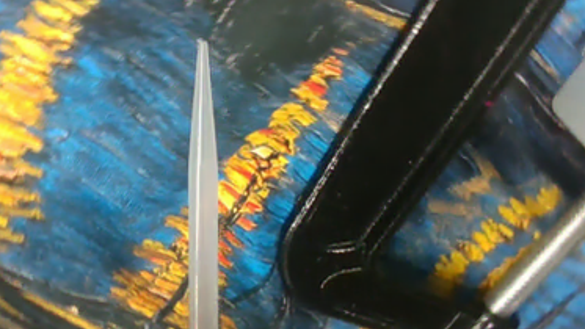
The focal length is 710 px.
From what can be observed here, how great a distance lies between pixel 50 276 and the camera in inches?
12.84

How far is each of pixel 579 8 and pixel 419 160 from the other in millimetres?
87

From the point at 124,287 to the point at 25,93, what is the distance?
0.112m

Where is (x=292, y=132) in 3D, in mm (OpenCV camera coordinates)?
(0, -14, 309)

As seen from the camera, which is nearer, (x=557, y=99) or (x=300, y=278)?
(x=557, y=99)

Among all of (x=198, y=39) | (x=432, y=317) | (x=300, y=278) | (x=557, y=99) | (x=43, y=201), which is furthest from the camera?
(x=432, y=317)

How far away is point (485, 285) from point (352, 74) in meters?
0.154

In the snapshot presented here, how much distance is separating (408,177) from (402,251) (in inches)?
2.14

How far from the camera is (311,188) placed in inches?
12.61

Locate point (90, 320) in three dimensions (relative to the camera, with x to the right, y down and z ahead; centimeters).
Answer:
(-10.1, 7.8, 34.6)

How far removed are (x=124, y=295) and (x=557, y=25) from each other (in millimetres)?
228

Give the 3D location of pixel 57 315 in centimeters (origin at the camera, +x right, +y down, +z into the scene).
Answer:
(-11.6, 7.5, 34.0)

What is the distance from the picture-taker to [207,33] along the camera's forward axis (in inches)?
10.86

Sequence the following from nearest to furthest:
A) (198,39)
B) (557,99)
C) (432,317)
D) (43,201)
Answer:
(198,39), (43,201), (557,99), (432,317)

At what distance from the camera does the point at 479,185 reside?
0.346 m

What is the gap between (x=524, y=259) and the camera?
360 mm

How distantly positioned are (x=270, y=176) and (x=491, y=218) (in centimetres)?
11.6

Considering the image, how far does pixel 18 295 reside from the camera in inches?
12.93

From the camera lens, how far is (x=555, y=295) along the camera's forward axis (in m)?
0.400

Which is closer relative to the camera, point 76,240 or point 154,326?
point 76,240

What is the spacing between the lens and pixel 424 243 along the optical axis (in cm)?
36.2

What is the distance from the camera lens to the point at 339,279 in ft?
1.144

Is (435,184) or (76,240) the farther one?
(435,184)
